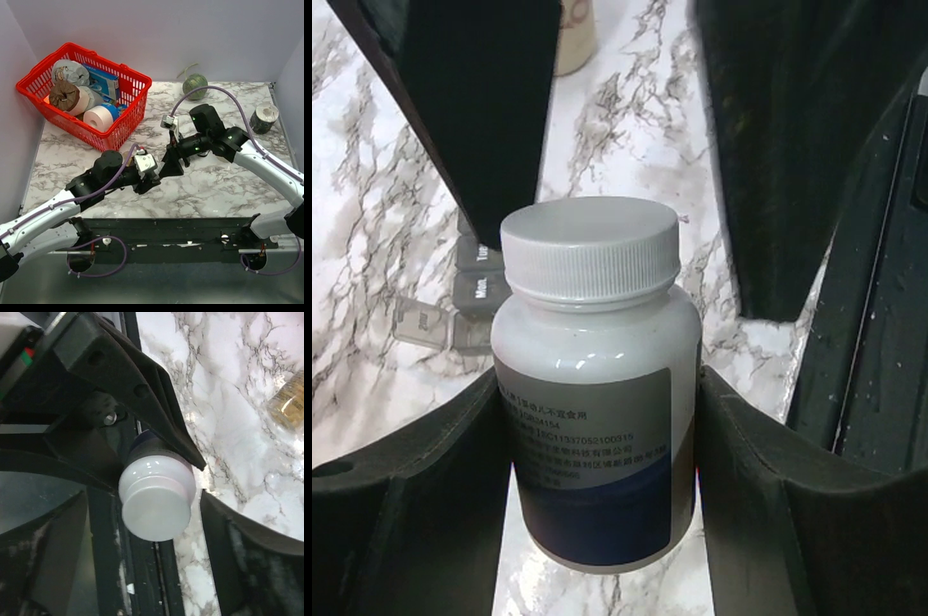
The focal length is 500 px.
Seen from the camera, the surface at (x=387, y=254) lies further off than the surface at (x=539, y=493) by about 26 centimeters.
Seen from the camera, the surface at (x=415, y=144) lies further off than the surface at (x=744, y=539) by about 33 centimeters.
Seen from the camera, the surface at (x=922, y=198) lies further off than the blue-banded label located at (x=593, y=436) by about 27 centimeters.
